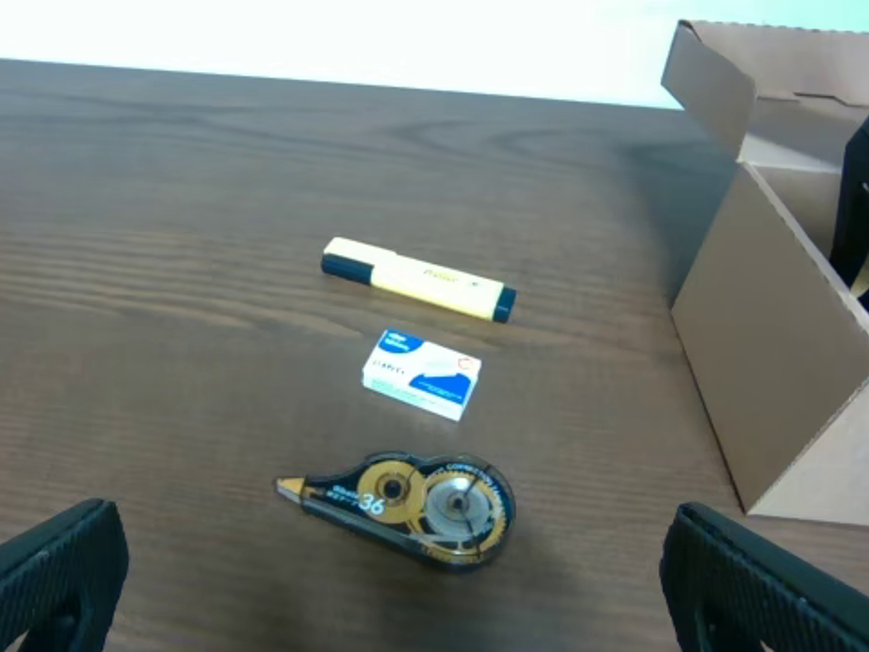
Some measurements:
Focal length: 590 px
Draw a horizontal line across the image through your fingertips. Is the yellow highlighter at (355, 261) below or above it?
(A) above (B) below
A
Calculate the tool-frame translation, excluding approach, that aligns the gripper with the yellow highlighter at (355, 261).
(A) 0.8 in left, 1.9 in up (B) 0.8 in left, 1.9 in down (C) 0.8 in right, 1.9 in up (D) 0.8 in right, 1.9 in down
B
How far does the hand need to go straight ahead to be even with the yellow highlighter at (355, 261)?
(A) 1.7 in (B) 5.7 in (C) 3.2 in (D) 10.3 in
D
